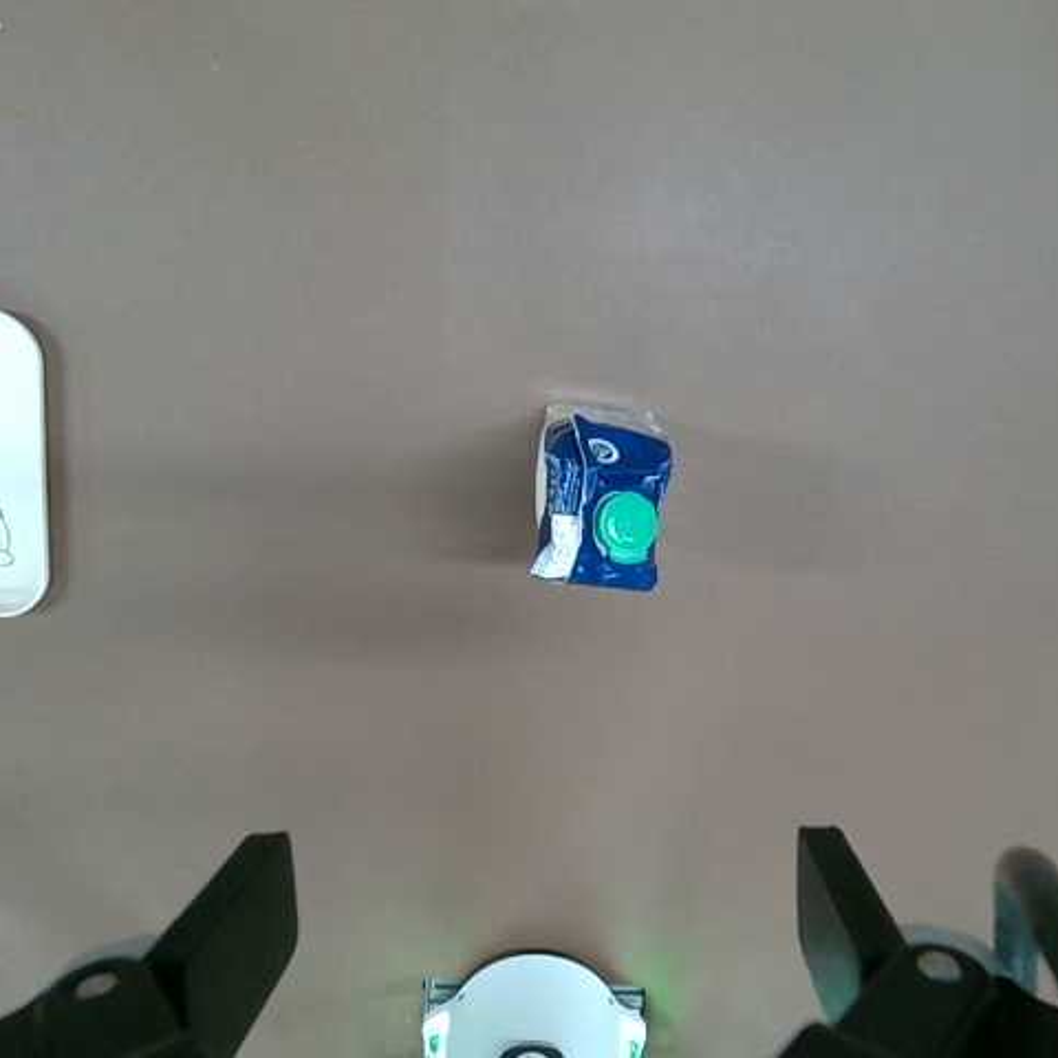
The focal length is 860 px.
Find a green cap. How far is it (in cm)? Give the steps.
Position in the image: (624, 523)
Edge pixels: (625, 492), (625, 563)
Apparent size = 563 - 492 = 71 px
Real size: about 3.5 cm
Distance from the camera = focal length * real size / apparent size = 860 * 3.5 / 71 = 42.4 cm
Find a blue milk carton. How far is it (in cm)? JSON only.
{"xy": [605, 457], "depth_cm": 43.9}
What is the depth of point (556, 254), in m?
0.588
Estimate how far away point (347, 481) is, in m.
0.619
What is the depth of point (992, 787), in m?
0.695
